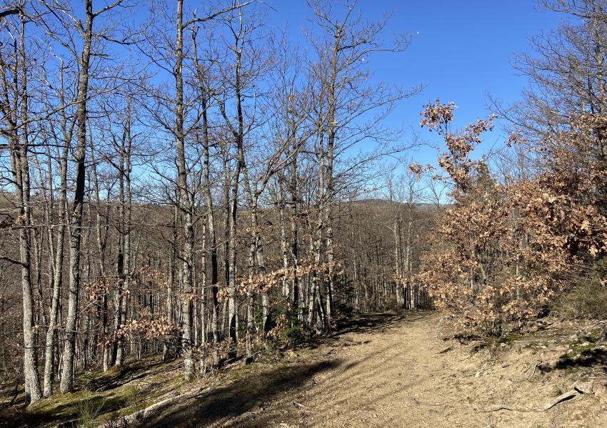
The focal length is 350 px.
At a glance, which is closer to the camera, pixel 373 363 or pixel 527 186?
pixel 527 186

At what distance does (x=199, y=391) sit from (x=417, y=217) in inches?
1101

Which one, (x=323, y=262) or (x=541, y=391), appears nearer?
(x=541, y=391)

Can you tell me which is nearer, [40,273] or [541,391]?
[541,391]

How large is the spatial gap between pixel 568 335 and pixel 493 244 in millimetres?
3072

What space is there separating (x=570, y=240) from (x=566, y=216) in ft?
0.72

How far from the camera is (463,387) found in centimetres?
662

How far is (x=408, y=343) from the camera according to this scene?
37.0 feet

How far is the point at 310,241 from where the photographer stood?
13.5 metres

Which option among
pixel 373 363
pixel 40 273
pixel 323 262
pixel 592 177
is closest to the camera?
pixel 592 177

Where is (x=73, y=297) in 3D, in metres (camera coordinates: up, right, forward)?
(-2.24, -6.20, 9.51)

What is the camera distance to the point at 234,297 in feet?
29.5

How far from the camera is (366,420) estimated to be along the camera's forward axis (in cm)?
582

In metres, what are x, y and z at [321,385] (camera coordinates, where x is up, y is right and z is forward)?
(-3.71, 0.39, 7.64)

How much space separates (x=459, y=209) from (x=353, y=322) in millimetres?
8790

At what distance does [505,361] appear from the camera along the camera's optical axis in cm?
700

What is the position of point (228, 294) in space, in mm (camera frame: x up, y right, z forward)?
(-1758, -1618, 7664)

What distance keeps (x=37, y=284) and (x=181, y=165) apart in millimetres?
12080

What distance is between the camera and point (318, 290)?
484 inches

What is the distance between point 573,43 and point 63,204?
49.6 ft

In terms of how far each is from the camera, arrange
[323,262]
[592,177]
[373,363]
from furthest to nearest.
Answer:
[323,262], [373,363], [592,177]

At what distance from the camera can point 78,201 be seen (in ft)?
28.2

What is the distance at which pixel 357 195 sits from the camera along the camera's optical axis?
12.8 m
